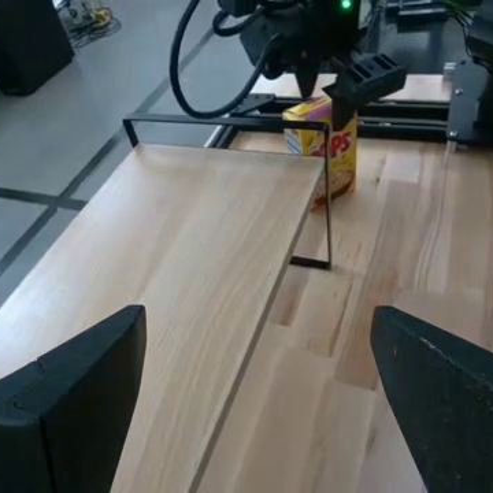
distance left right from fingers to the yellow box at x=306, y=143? Right: 0.077 meters
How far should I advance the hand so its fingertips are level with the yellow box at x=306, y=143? 0.397 meters
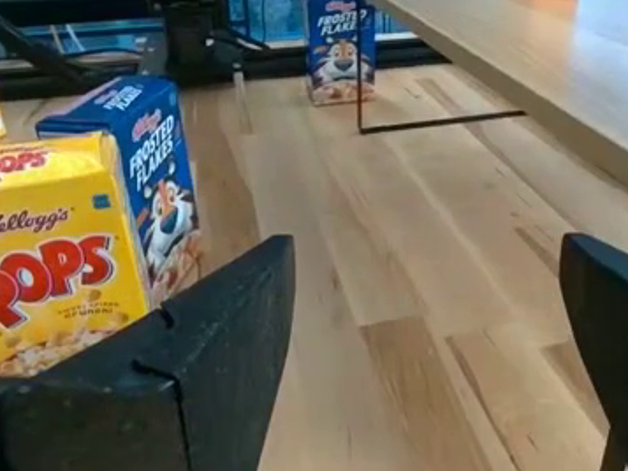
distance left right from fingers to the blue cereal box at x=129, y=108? Left: 0.143 meters
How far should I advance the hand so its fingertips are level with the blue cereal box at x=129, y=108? 0.192 meters
